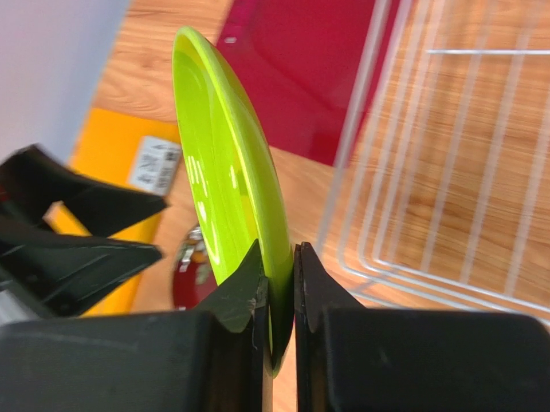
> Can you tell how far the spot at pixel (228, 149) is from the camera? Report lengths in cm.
Around 19 cm.
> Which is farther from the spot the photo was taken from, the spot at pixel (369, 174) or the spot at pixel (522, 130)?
I'd go with the spot at pixel (369, 174).
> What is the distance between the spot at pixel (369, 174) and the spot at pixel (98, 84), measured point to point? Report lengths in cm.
I get 51 cm.
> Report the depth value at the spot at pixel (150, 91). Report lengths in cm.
55 cm.
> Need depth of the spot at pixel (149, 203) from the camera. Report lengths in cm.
Roughly 34 cm from the viewpoint.
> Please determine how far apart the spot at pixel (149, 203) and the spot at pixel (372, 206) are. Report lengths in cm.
That's roughly 21 cm.
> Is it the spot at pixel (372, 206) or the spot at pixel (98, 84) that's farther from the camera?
That would be the spot at pixel (98, 84).
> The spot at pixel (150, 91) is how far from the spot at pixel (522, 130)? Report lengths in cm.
Around 48 cm.
